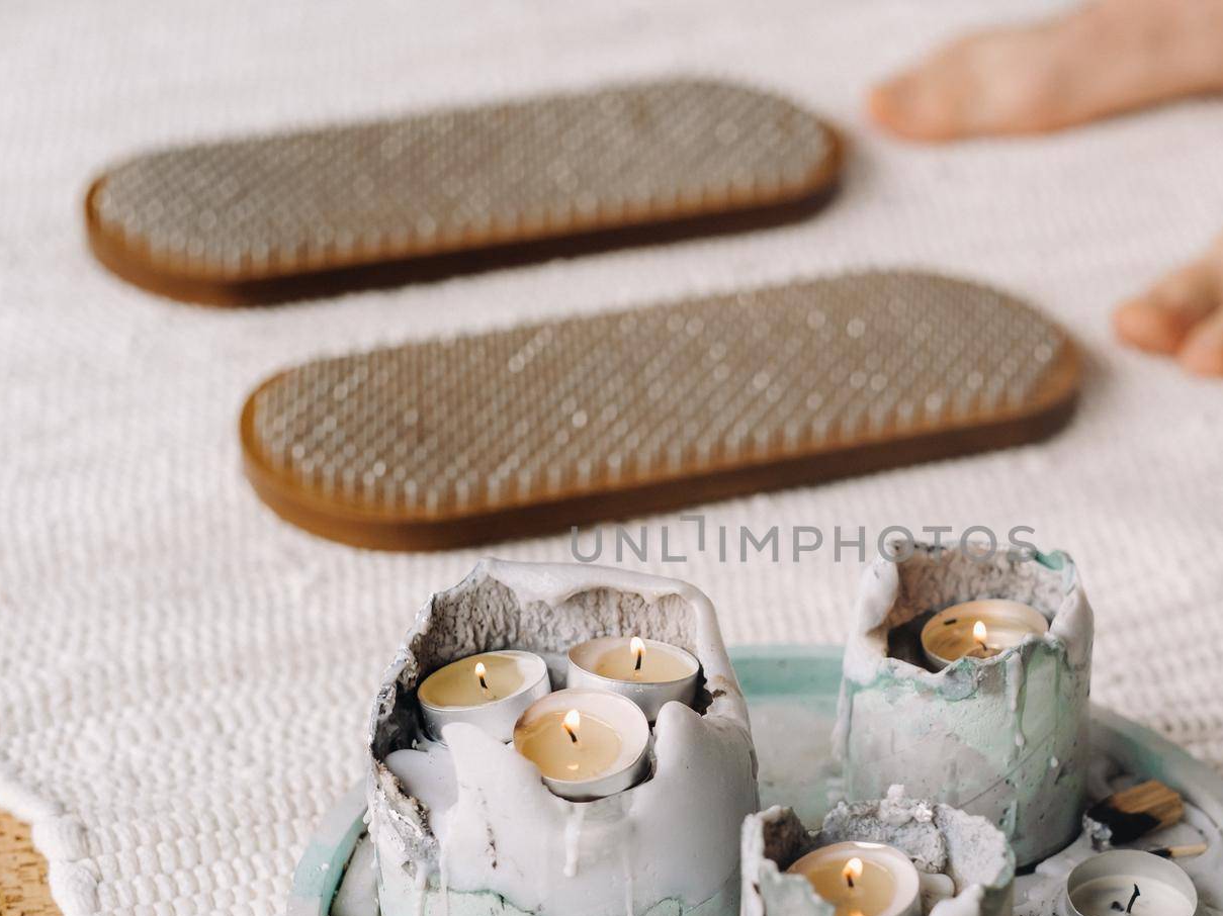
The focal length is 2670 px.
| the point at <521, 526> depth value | 0.939 m. |
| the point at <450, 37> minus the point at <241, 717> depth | 0.470 m. |
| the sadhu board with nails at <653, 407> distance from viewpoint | 0.982 m. |
